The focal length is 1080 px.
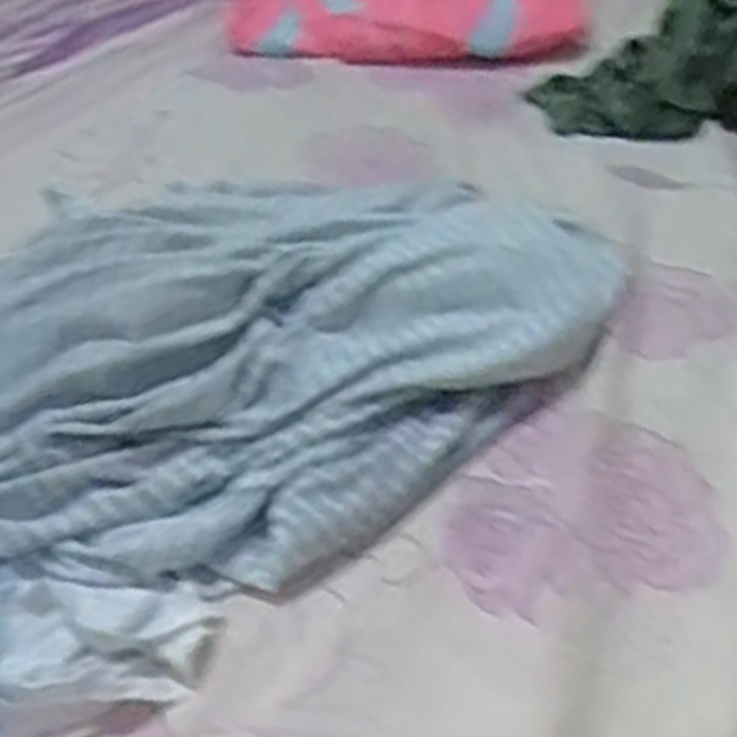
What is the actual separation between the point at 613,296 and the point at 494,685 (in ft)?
1.165

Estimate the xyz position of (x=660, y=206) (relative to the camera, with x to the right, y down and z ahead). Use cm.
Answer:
(27.2, -15.1, 100.3)

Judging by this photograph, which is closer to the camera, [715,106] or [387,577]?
[387,577]

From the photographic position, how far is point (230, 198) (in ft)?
2.987

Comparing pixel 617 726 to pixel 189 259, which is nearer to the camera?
pixel 617 726

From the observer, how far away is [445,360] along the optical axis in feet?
2.614

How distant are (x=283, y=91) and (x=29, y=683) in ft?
2.248

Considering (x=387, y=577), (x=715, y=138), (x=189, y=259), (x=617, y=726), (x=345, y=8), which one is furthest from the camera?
(x=345, y=8)

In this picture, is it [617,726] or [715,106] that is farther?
[715,106]

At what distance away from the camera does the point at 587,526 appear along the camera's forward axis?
0.731 metres

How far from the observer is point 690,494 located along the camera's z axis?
750mm

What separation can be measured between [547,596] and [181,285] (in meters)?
0.342

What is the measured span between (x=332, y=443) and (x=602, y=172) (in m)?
0.468

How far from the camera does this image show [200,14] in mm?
1374

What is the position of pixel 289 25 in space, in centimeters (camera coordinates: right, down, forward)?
(-9.4, -40.9, 127.3)

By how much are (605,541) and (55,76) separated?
0.882m

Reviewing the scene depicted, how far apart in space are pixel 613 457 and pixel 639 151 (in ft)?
1.394

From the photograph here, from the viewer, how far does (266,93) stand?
3.658 ft

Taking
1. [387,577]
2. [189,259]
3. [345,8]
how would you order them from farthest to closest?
1. [345,8]
2. [189,259]
3. [387,577]

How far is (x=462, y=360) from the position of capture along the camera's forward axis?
0.802m

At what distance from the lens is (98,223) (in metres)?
0.801

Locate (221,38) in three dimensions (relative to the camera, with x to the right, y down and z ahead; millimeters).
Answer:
(-181, -407, 1316)

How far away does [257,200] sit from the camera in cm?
90.6
